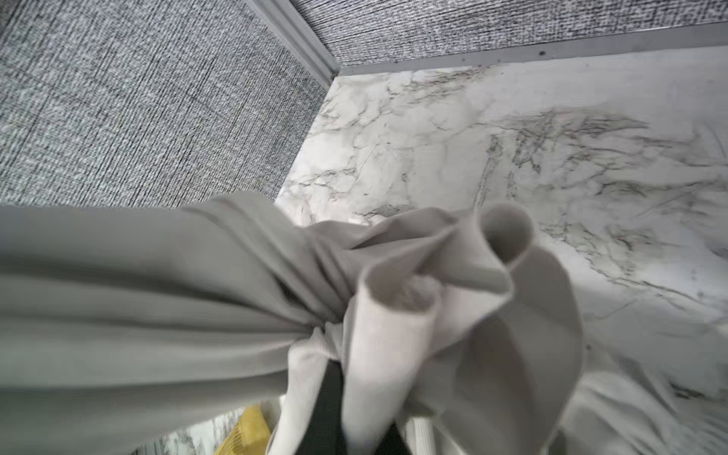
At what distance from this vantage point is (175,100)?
400 mm

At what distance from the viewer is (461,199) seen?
0.265 meters

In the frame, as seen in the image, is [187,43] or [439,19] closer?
[439,19]

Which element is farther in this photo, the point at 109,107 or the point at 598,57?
the point at 109,107

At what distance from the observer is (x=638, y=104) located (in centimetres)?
20.2

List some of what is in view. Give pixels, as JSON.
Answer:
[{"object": "grey fabric", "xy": [198, 300]}]

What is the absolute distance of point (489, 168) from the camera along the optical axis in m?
0.257

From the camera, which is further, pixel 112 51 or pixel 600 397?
pixel 112 51

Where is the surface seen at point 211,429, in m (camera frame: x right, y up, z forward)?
(-0.215, -0.299, 0.385)

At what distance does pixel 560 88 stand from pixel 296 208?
36.6 centimetres

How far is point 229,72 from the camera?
0.439m

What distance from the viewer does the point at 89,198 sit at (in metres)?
0.367

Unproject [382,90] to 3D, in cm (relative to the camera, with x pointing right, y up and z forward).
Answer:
(4.5, 18.8, 39.8)

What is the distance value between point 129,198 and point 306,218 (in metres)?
0.276

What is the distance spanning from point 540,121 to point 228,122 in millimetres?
464

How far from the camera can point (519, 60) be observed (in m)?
0.282

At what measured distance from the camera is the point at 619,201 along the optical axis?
19.1 cm

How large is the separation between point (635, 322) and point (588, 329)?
25 millimetres
